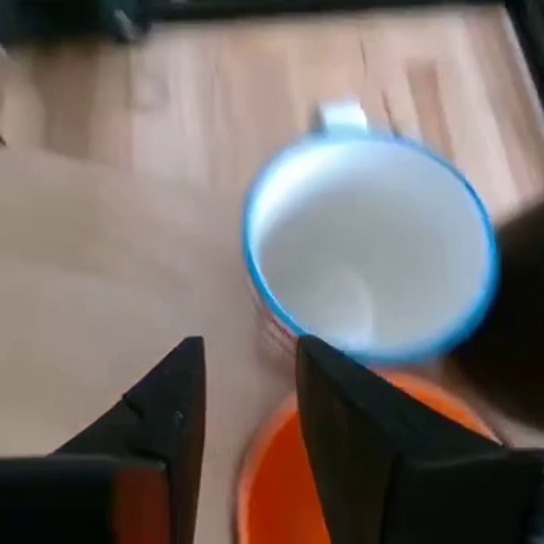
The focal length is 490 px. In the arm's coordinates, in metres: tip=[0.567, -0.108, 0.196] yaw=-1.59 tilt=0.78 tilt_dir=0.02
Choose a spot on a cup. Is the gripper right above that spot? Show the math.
Cup: pixel (366, 201)
Going straight down, the gripper lands at: (240, 432)
Error right in the picture ≈ 0.044 m
Error up in the picture ≈ 0.067 m
Picture right, in the arm's axes = (cos(yaw), sin(yaw)) = (cos(-1.59), sin(-1.59)) = (-0.019, -1.000)
Picture up, in the arm's axes = (-sin(yaw), cos(yaw)) = (1.000, -0.019)
Move = error right × picture right + error up × picture up = 0.044 × (-0.019, -1.000) + 0.067 × (1.000, -0.019) = (0.066, -0.045) m
Target = tip + move = (0.567, -0.108) + (0.066, -0.045) = (0.633, -0.153) m
Length of the move = √(0.066² + (-0.045)²) = 0.080 m
Lined up (within 0.02 m)? 0.080 ≥ 0.02, so no
